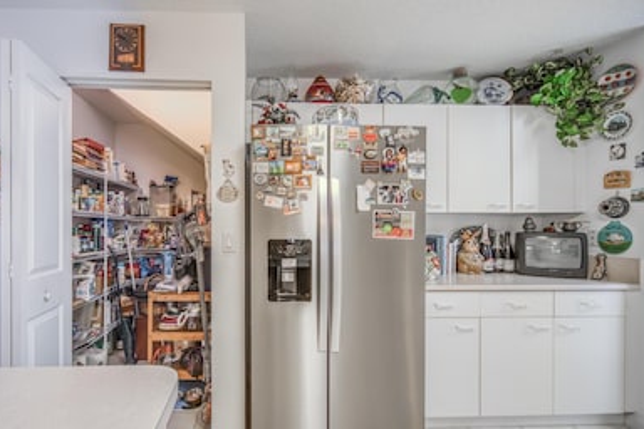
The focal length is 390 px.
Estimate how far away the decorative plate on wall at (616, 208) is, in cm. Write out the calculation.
Edge pixels: (597, 206), (630, 206)
True size ≈ 20.2 cm
Size in pixels = 630 - 597 = 33 px
Distance = focal length × true size / size in pixels = 390 × 20.2 / 33 = 238.7 cm
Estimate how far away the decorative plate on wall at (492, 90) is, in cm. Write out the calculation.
Edge pixels: (475, 91), (513, 91)
True size ≈ 26.5 cm
Size in pixels = 513 - 475 = 38 px
Distance = focal length × true size / size in pixels = 390 × 26.5 / 38 = 272.0 cm
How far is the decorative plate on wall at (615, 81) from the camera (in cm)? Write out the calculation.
Edge pixels: (597, 80), (638, 80)
True size ≈ 24.8 cm
Size in pixels = 638 - 597 = 41 px
Distance = focal length × true size / size in pixels = 390 × 24.8 / 41 = 235.9 cm
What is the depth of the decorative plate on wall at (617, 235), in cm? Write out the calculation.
Edge pixels: (596, 238), (633, 238)
True size ≈ 22.9 cm
Size in pixels = 633 - 596 = 37 px
Distance = focal length × true size / size in pixels = 390 × 22.9 / 37 = 241.4 cm
